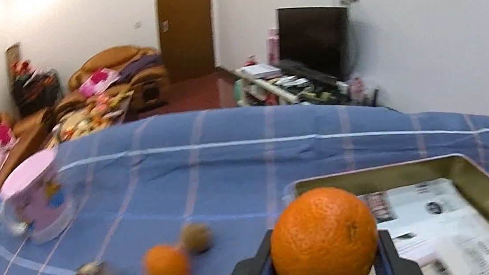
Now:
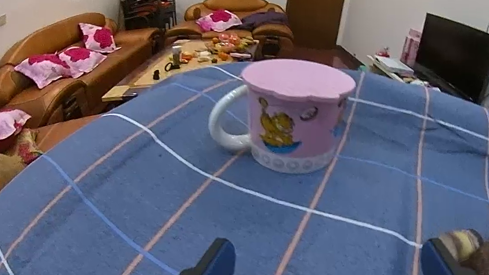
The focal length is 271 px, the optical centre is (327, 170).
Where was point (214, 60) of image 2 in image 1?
[91, 128]
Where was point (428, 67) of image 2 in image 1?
[295, 61]
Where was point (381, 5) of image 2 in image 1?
[243, 15]
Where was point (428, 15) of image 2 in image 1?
[279, 10]
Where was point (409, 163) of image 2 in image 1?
[118, 204]
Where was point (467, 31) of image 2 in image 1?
[314, 12]
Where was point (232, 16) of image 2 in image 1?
[109, 74]
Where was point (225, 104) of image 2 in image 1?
[4, 207]
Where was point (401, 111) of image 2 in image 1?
[119, 155]
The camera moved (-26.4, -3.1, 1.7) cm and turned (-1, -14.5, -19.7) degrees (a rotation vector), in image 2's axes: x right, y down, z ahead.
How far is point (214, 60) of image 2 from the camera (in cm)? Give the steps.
Match in image 1: (91, 128)
Lens distortion: too large to triangulate
Depth: about 145.9 cm
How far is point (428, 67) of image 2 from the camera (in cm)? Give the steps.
Match in image 1: (295, 61)
Lens distortion: too large to triangulate
Depth: about 180.6 cm
